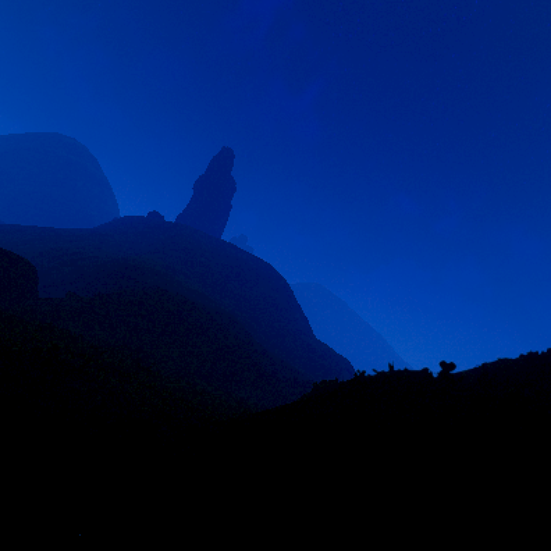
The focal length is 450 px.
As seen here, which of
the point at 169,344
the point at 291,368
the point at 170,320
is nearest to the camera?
the point at 169,344

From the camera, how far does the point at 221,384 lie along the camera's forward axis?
34.5 meters

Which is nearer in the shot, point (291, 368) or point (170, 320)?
point (170, 320)

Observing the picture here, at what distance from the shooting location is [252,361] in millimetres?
41395

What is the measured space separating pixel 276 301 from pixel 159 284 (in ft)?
104

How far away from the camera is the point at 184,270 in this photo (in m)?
65.2

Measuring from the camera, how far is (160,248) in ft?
238

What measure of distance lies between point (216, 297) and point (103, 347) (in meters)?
39.0

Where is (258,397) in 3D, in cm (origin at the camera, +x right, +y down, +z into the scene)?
(-148, 995, 3678)

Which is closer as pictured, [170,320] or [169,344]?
[169,344]

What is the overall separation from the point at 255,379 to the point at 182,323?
7964 mm

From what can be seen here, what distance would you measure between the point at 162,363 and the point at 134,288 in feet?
50.9

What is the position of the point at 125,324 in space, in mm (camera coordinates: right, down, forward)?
(-11451, 3755, 33882)

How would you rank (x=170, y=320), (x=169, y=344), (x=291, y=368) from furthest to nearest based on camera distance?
(x=291, y=368)
(x=170, y=320)
(x=169, y=344)

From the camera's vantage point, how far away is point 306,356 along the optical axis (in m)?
65.9

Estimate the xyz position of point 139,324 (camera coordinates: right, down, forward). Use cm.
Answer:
(-1073, 388, 3502)

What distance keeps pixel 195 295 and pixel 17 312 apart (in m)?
30.3

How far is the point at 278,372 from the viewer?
148 feet

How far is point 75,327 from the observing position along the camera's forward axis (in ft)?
94.9

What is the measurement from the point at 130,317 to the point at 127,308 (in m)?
1.50

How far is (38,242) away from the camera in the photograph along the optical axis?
2595 inches

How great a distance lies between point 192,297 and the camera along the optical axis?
5323 cm
